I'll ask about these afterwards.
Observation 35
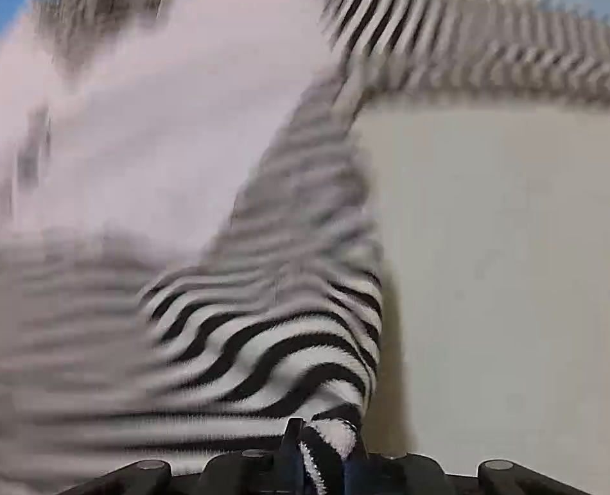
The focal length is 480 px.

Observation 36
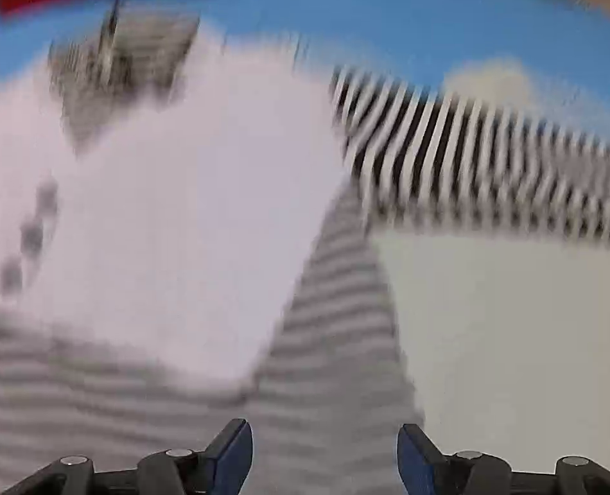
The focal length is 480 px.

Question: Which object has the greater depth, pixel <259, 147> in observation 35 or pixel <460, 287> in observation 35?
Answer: pixel <259, 147> in observation 35

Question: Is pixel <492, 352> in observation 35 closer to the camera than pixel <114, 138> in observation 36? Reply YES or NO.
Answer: YES

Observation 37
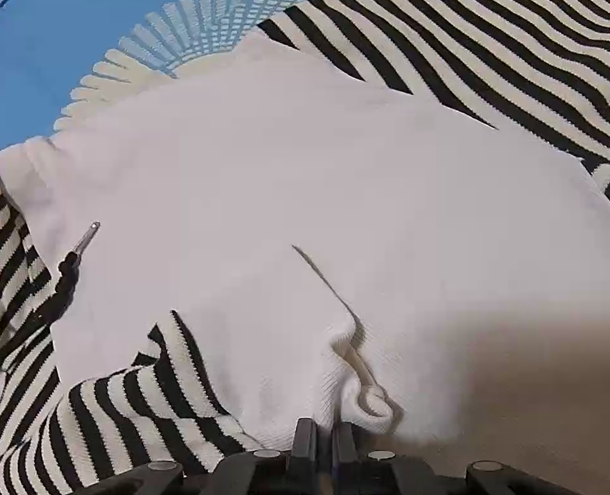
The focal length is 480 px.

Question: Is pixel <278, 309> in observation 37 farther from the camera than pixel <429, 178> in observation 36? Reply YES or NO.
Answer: NO

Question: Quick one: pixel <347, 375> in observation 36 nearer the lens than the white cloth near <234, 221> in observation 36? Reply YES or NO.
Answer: YES

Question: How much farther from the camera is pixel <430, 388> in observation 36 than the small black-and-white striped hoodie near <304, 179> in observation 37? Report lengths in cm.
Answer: 7.1

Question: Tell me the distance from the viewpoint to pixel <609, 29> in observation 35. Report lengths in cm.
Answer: 41.4

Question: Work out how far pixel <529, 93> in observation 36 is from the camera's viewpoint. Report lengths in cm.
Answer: 56.7

